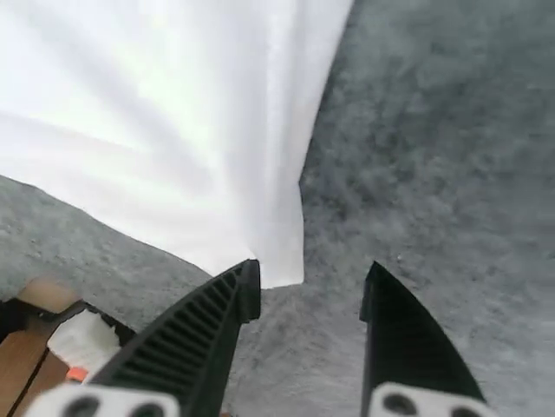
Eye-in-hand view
Which has the lower depth value, point (163, 41) or the white shirt seen at (283, 261)?

point (163, 41)

Work out how far point (522, 311) is from the camera's viewpoint. In mm, please.

about 138mm

Is the camera closer to point (265, 110) than to point (87, 221)?

yes

What depth does the camera see point (386, 170) at, in mm?

about 114mm

Can you measure point (290, 26) to the white shirt seen at (283, 261), in mm?

about 87mm

How far is point (163, 41) to point (386, 170), in mm?

about 71mm

how far away is point (188, 129) from the camera in this shot
In mm, please.

about 123mm

